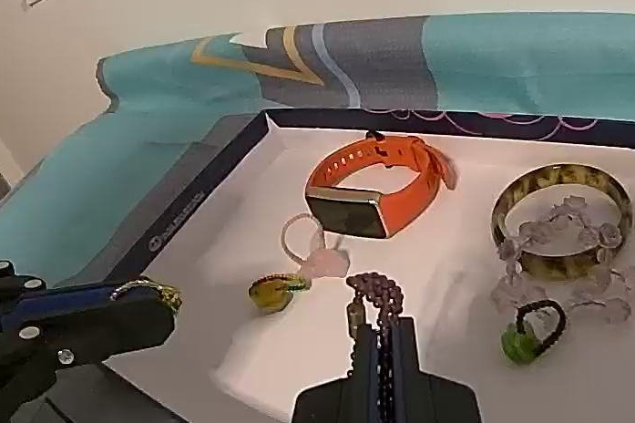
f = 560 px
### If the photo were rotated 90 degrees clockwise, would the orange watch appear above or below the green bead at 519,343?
Above

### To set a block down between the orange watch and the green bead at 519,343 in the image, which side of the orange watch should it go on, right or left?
Right

